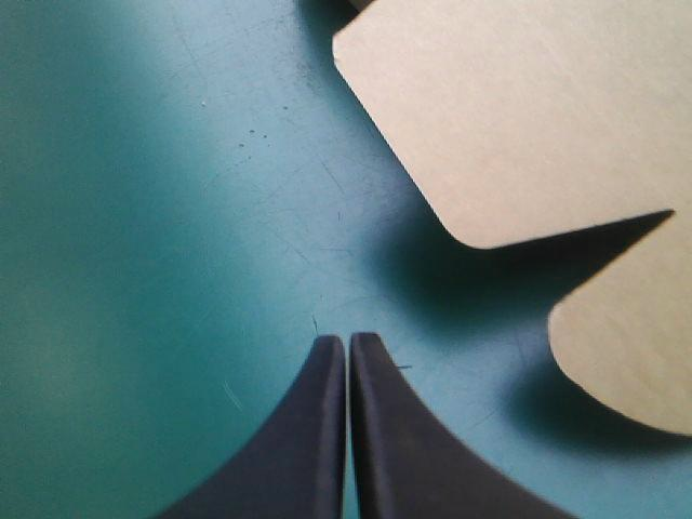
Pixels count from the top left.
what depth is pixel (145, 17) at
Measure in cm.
44.4 centimeters.
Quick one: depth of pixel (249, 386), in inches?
10.9 inches.
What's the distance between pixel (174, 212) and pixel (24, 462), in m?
0.154 meters.
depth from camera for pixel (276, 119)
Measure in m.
0.373 meters.
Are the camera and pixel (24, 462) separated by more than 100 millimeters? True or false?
True.
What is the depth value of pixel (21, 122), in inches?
15.4 inches.
